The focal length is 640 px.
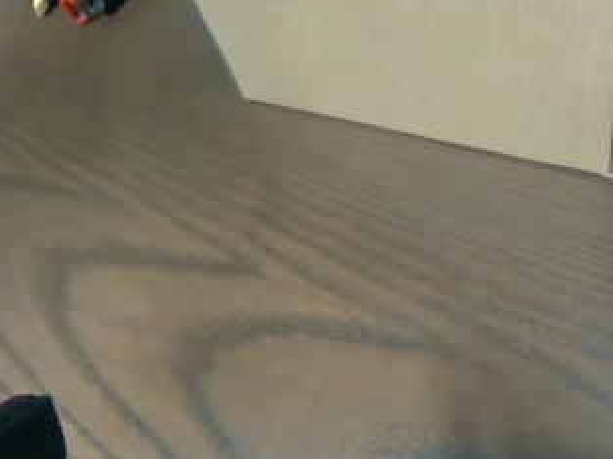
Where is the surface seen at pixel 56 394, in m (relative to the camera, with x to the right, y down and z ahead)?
(-0.101, 0.067, 0.270)

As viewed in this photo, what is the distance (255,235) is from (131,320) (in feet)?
0.209

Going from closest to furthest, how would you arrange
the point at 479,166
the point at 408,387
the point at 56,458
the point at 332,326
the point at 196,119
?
1. the point at 56,458
2. the point at 408,387
3. the point at 332,326
4. the point at 479,166
5. the point at 196,119

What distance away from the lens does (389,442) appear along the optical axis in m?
0.215

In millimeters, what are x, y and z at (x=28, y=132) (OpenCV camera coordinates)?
(-164, -58, 391)

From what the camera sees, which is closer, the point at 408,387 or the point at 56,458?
the point at 56,458

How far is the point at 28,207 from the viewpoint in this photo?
34.8 cm

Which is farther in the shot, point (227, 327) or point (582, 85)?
point (227, 327)

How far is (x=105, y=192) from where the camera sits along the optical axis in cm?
33.7

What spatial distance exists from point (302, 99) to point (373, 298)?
11.6 cm

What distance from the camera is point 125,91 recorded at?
1.267ft

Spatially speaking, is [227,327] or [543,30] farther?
[227,327]

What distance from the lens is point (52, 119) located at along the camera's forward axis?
39.2 cm

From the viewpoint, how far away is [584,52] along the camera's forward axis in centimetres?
20.2

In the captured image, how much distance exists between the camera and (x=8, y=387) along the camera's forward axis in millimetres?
281

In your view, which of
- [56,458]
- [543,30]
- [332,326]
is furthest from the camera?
[332,326]

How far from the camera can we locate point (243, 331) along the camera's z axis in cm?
26.0

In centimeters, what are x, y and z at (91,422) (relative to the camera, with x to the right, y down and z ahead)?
(-8.3, 7.5, 25.7)

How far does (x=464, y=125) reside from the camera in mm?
267

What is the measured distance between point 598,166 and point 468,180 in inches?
2.07

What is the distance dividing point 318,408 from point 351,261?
62mm

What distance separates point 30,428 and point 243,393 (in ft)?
0.511

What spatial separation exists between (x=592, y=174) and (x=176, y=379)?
0.608 ft
